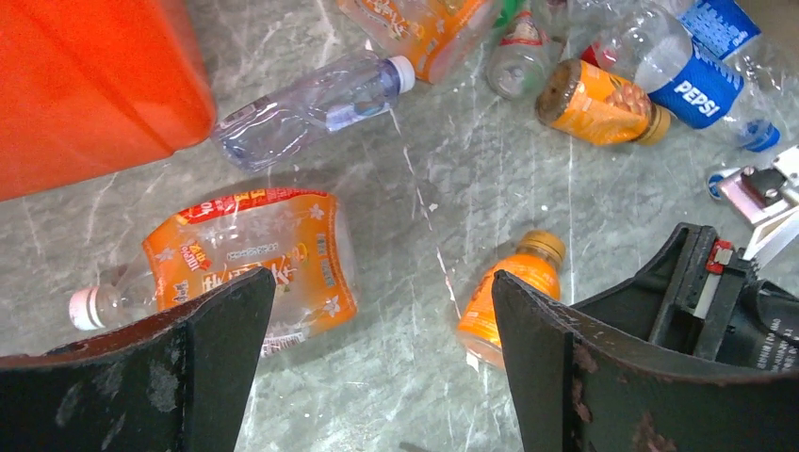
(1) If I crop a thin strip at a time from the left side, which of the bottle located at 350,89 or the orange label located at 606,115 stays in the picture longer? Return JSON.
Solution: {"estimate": "the orange label"}
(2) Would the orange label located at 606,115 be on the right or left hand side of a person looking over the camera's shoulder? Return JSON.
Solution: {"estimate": "right"}
